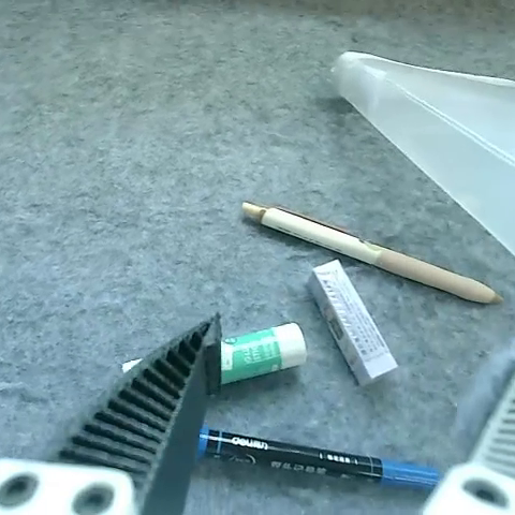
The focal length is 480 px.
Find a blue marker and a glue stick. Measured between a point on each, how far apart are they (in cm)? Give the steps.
Blue marker: at (218, 444), depth ≈ 20.4 cm
Glue stick: at (259, 353), depth ≈ 21.4 cm
Offset across the image ≈ 4.0 cm
Depth offset = 21.4 - 20.4 = 1.0 cm
Total distance = √(offset across the image² + depth offset²) = √(4.0² + 1.0²) = 4.1 cm
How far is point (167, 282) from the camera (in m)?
0.248
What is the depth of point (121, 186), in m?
0.276
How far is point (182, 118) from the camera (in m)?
0.303
